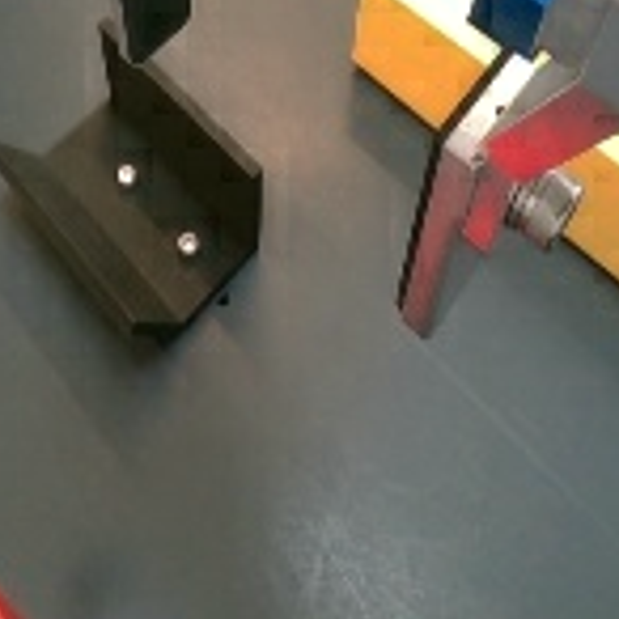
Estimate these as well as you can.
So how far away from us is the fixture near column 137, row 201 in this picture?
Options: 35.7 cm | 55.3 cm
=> 35.7 cm
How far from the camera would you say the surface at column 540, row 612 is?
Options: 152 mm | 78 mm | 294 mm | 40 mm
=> 294 mm
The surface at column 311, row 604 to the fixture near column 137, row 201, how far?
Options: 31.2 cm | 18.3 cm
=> 18.3 cm
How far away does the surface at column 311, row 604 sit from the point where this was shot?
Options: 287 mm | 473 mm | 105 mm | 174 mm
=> 287 mm
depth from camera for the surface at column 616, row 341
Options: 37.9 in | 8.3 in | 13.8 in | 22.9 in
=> 13.8 in
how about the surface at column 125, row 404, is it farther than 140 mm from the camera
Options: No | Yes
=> Yes
